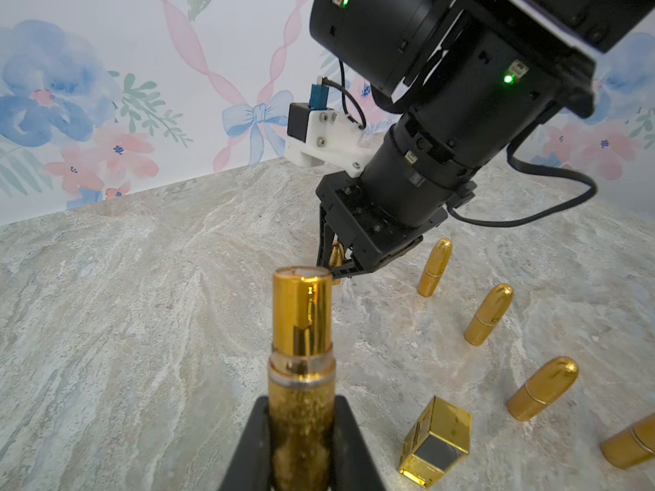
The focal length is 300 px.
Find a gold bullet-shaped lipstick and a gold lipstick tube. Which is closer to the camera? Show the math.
Gold bullet-shaped lipstick: pixel (554, 377), depth ≈ 21.7 cm
Gold lipstick tube: pixel (291, 375), depth ≈ 7.1 cm
Comparison: 7.1 < 21.7
Closer to the camera: gold lipstick tube
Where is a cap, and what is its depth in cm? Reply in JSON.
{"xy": [442, 251], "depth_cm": 30.7}
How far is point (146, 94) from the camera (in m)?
0.44
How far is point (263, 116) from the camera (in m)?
0.56
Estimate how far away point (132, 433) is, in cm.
23.6
